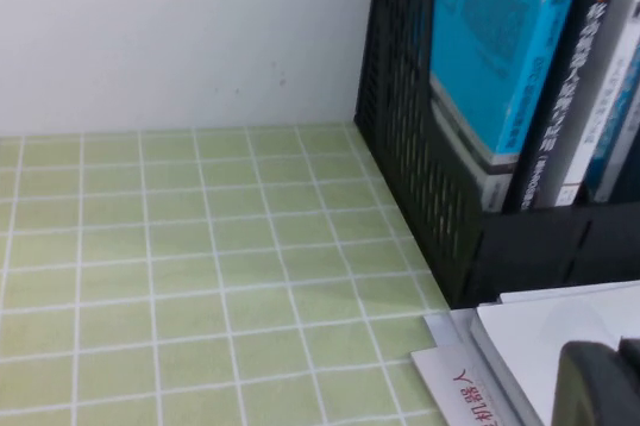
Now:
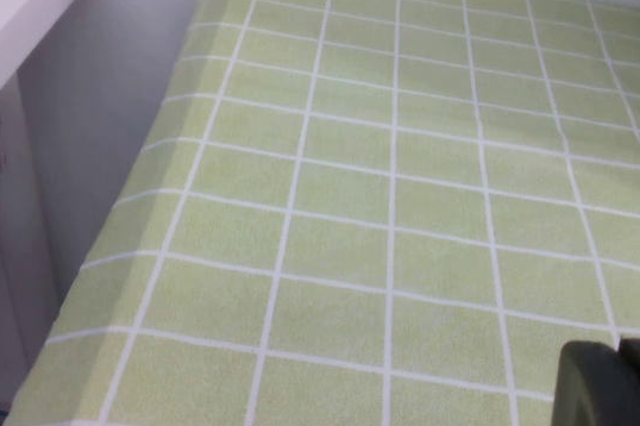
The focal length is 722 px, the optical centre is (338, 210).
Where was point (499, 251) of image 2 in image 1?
[242, 386]
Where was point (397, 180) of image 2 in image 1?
[159, 347]
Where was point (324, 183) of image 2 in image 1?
[100, 369]
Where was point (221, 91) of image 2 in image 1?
[0, 305]
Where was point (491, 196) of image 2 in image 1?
[234, 339]
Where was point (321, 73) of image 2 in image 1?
[85, 261]
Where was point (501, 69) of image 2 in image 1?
[233, 214]
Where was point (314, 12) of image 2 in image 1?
[70, 199]
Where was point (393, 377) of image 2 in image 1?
out of view
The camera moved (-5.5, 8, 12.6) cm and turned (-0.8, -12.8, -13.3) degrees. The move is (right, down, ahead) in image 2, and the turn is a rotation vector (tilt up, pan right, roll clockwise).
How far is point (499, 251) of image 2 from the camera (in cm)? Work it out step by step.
Same point in image 1: (242, 386)
Lens distortion: small
With the camera's turn undone = (242, 386) rotated by (0.8, 12.8, 13.3) degrees = (366, 366)
Disparity in x = 366 - 499 = -133 px
Pixels from centre = 366 - 338 = 28 px
Depth = (focal length × move right - pixels from centre × move ahead) / disparity = (722 × (-5.5) - 28 × 12.6) / (-133) = (-3971 - 352.8) / (-133) = -4323.8 / (-133) = 32.5 cm
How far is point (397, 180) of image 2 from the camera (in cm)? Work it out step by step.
Same point in image 1: (159, 347)
Lens distortion: small
With the camera's turn undone = (159, 347) rotated by (0.8, 12.8, 13.3) degrees = (298, 307)
Disparity in y = 307 - 180 = 127 px
Pixels from centre = 307 - 210 = 97 px
Depth = (focal length × move down - pixels from centre × move ahead) / disparity = (722 × 8 - 97 × 12.6) / 127 = (5776 - 1222.2) / 127 = 4553.8 / 127 = 35.9 cm
